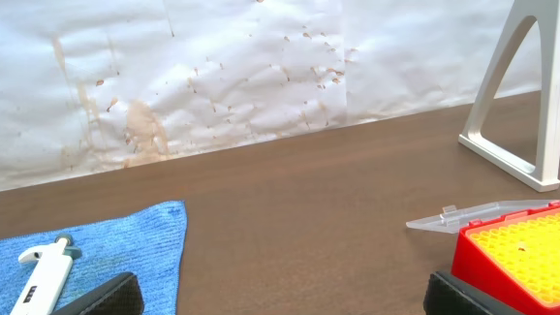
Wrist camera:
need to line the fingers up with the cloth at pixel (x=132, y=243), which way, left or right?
left
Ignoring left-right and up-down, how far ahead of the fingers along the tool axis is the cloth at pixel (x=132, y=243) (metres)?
0.225
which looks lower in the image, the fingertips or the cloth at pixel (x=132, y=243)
the fingertips
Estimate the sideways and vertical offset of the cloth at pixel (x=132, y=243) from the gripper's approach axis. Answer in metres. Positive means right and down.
[-0.192, 0.174]
